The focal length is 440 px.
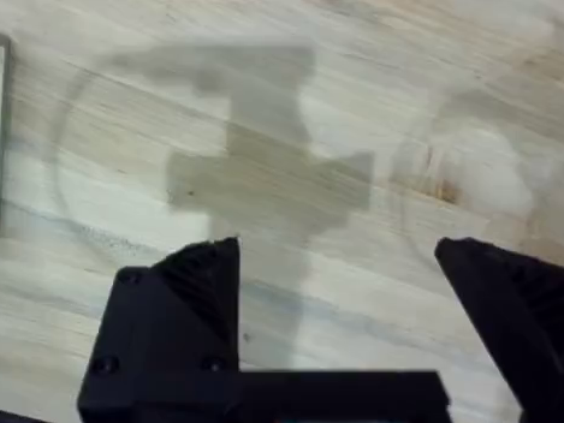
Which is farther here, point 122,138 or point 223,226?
point 223,226

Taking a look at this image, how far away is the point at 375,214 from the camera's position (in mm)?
446

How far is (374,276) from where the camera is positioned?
46.1 cm

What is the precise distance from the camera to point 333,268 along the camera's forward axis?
453mm

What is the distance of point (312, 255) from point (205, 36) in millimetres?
230

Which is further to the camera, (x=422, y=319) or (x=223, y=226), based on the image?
(x=422, y=319)

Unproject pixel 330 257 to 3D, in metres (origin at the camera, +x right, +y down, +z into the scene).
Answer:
(0.048, 0.047, 0.449)

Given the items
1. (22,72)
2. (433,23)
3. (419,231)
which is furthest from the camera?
(419,231)

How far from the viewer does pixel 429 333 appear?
48.5cm

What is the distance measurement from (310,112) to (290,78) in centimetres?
3.6

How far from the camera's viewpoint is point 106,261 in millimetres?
416

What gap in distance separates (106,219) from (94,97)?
11.3 cm

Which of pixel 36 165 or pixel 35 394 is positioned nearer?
pixel 36 165

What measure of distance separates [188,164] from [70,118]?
0.11m

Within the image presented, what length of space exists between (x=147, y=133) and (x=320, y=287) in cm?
23.0

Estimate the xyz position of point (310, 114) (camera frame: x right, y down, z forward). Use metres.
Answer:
(0.026, -0.090, 0.415)

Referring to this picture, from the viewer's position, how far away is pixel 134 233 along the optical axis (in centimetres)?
41.5

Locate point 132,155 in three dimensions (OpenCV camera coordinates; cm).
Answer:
(-13.9, -5.2, 39.8)

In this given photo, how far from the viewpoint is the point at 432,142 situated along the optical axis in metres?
0.44

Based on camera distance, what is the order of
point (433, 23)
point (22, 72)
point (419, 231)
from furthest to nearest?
1. point (419, 231)
2. point (433, 23)
3. point (22, 72)

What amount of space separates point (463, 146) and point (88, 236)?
14.70 inches

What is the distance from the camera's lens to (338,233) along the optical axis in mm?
445

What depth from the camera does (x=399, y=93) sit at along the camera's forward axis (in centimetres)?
42.3
